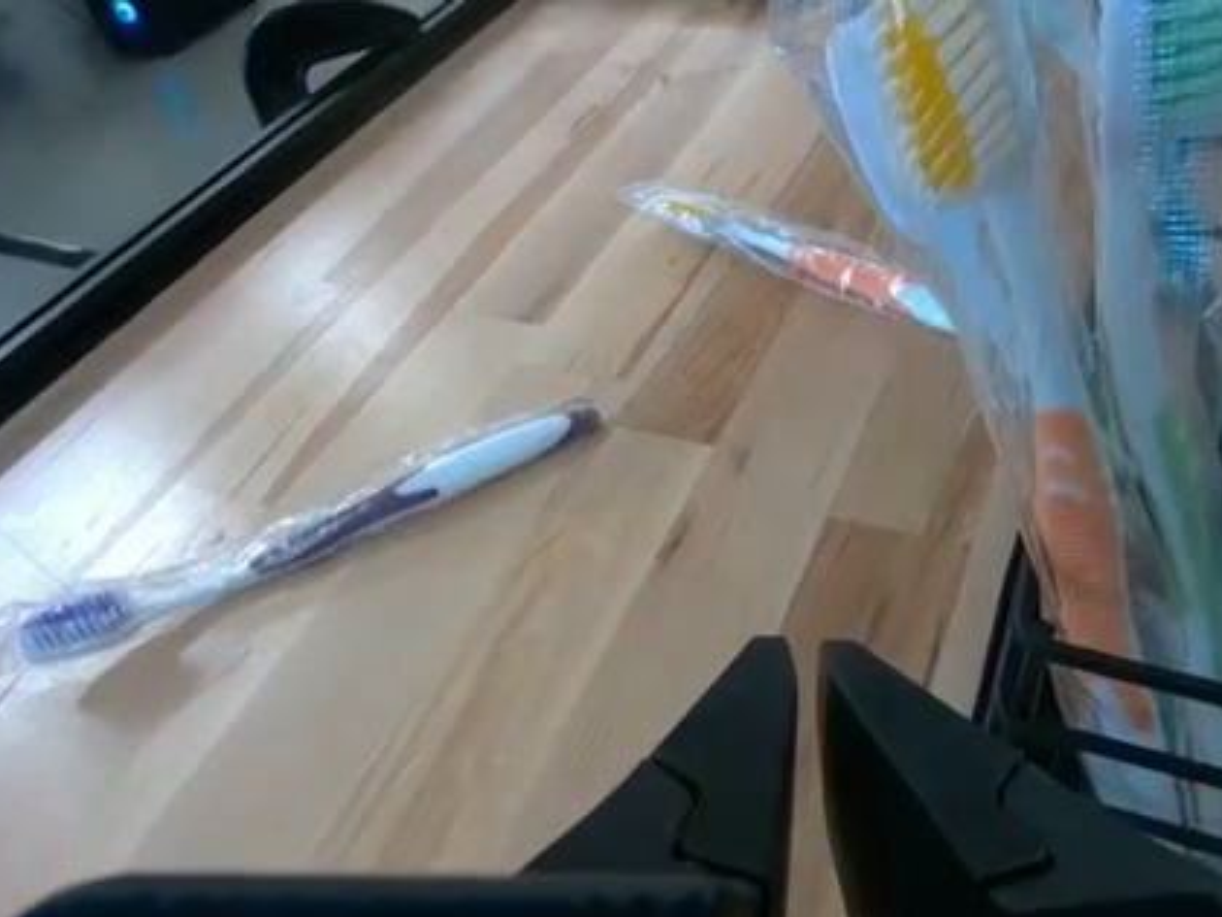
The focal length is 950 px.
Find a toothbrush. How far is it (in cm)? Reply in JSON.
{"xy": [91, 621], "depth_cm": 27.4}
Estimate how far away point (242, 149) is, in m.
0.463
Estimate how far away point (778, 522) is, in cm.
29.2
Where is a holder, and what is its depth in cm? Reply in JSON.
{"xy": [1016, 711], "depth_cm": 15.5}
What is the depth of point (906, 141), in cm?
10.3
